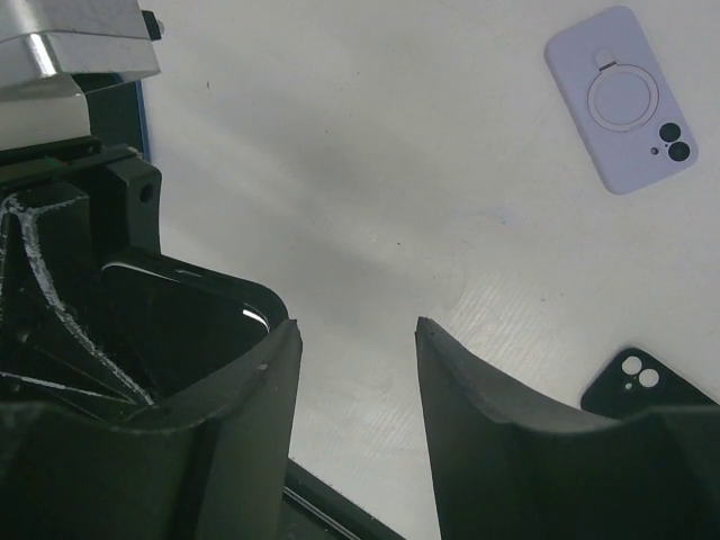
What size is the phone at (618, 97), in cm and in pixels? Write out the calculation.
Real span ≈ 15.0 cm
Edges: (583, 22), (658, 180)
Span in pixels = √((658 − 583)² + (180 − 22)²) = 175 px
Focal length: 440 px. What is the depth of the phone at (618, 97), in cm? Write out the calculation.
Distance from the camera = focal length × real span / span in pixels = 440 × 15.0 / 175 = 37.7 cm
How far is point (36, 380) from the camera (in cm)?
16.7
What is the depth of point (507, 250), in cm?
39.4
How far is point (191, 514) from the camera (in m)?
0.06
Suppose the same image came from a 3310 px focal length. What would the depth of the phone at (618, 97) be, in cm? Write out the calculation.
Distance from the camera = focal length × real span / span in pixels = 3310 × 15.0 / 175 = 283.7 cm
